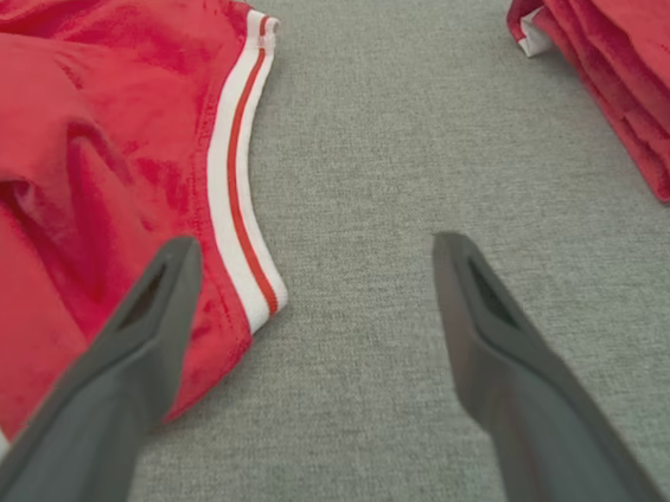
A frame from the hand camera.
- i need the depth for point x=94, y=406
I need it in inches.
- ~2.9 in
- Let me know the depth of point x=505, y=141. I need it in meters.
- ~0.229 m
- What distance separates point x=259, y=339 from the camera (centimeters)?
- ~17.5 cm
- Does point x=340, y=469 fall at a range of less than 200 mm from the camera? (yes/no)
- yes
